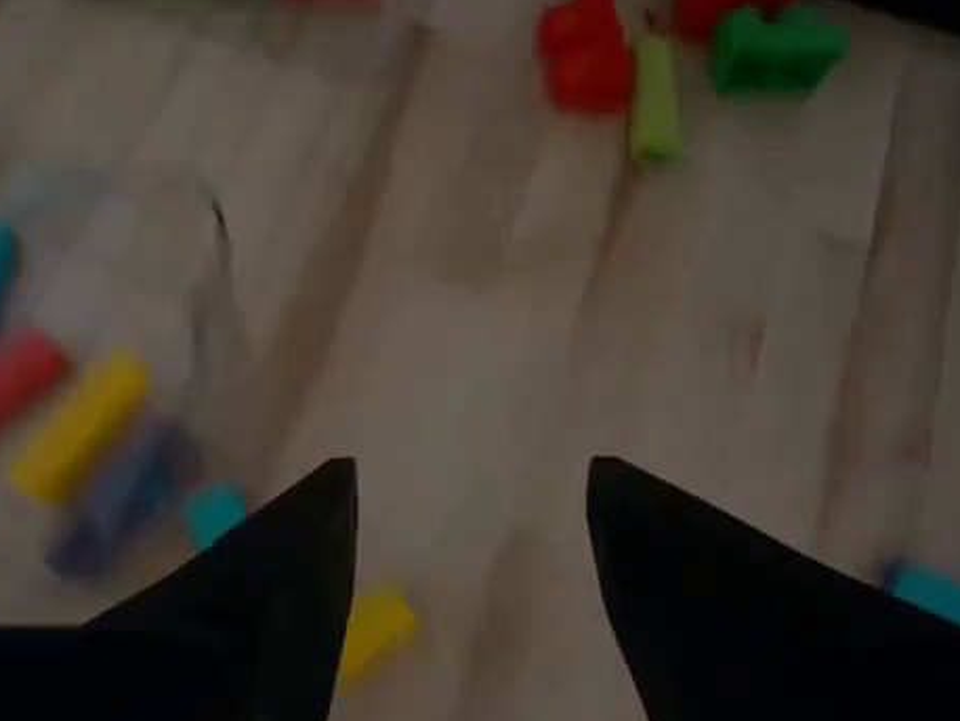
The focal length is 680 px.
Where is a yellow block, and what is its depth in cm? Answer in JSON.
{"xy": [99, 408], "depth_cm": 30.5}
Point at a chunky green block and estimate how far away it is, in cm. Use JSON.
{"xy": [776, 55], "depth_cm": 37.0}
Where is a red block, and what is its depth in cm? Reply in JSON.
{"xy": [19, 371], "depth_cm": 31.0}
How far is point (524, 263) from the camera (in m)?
0.354
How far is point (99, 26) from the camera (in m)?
0.389
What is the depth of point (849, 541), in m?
0.317
